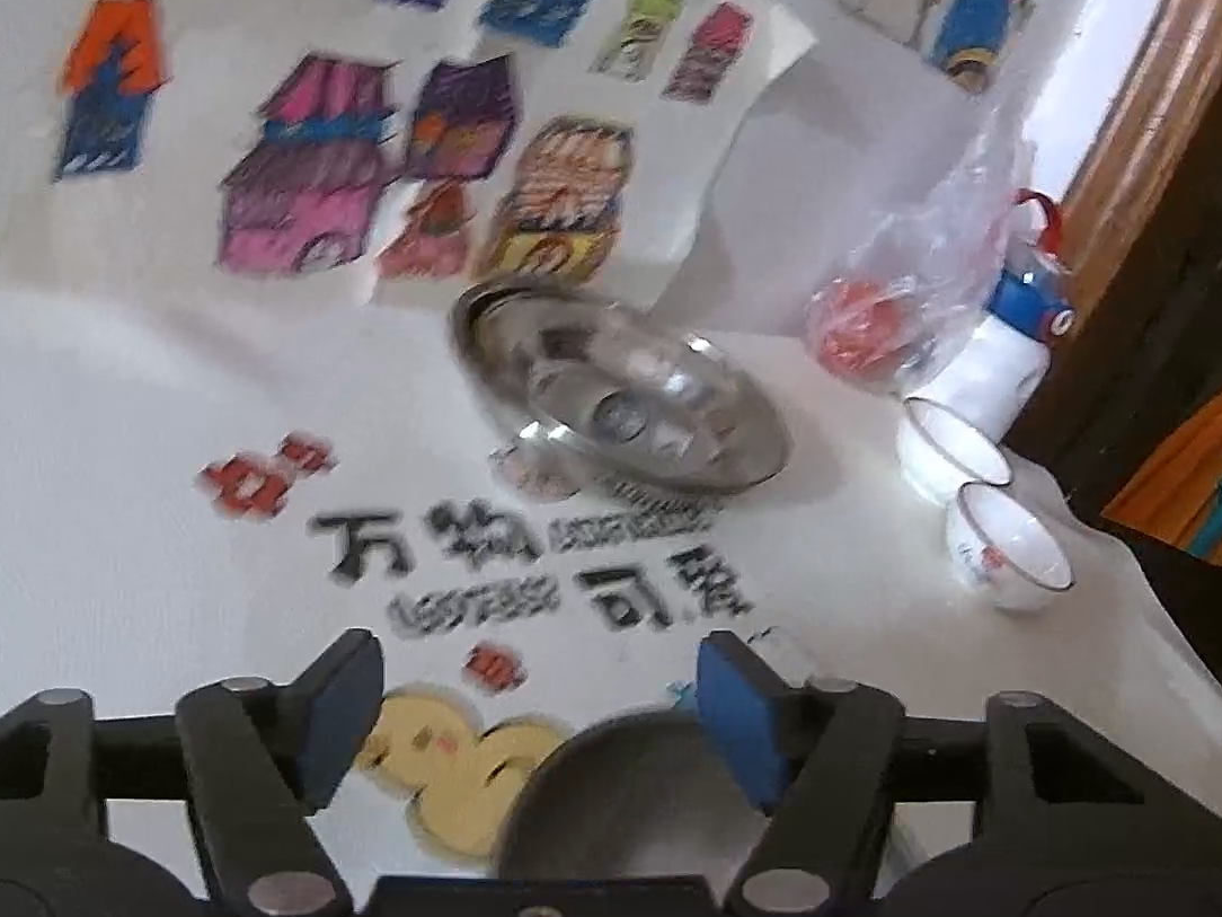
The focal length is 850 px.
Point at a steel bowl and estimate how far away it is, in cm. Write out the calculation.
Position in the image: (621, 405)
Edges: (451, 328), (776, 472)
Apparent span = sqrt((776 - 451)^2 + (472 - 328)^2) = 355 px
True span ≈ 15.7 cm
Distance = focal length * true span / apparent span = 850 * 15.7 / 355 = 37.6 cm
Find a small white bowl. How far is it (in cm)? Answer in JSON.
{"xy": [1035, 573], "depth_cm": 42.1}
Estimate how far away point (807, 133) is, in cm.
50.0
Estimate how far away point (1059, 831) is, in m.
0.060
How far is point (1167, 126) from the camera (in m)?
0.502
